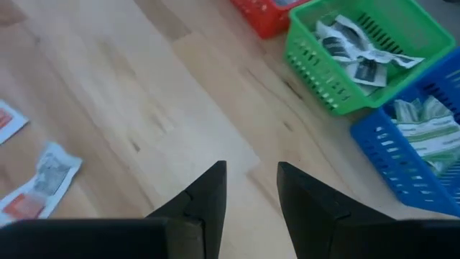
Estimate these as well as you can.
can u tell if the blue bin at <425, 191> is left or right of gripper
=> right
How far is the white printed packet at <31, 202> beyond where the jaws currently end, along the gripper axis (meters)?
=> 0.040 meters
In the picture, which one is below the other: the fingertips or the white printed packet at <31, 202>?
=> the white printed packet at <31, 202>
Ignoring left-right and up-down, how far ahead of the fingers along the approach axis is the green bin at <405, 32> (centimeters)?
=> 19.2 centimeters
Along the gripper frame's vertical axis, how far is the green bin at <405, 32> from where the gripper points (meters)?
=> 0.067 meters up
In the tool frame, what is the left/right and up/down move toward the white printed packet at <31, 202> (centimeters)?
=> 15.2 centimeters left, then 5.0 centimeters down
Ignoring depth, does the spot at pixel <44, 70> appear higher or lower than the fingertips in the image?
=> higher
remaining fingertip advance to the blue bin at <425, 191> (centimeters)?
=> 6.9 centimeters
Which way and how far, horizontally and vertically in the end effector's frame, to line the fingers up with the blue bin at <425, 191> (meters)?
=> 0.154 meters right, then 0.062 meters down
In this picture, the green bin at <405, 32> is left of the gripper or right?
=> right
